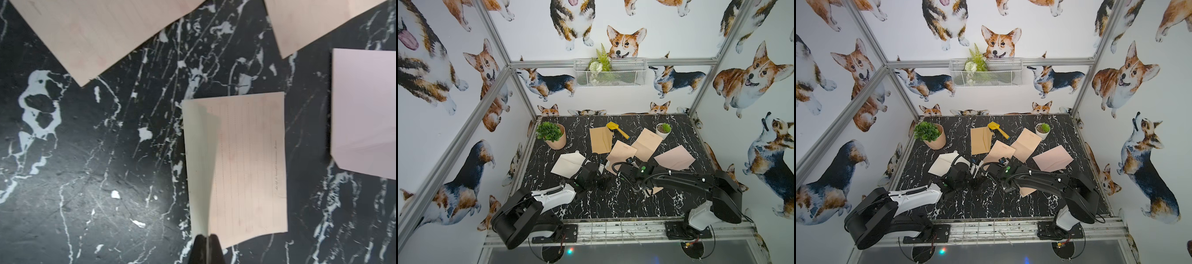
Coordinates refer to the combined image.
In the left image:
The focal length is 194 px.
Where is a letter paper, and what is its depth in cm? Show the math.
Pixel: (251, 168)
Edges: (232, 95), (243, 241)
Size in pixels = √((243 − 232)² + (241 − 95)²) = 146 px
Physical size ≈ 14.0 cm
Distance from the camera = focal length × physical size / size in pixels = 194 × 14.0 / 146 = 18.6 cm
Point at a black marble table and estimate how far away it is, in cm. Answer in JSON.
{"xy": [60, 198], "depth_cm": 14.2}
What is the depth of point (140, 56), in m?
0.15
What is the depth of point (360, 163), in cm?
25.3
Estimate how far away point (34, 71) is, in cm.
13.0
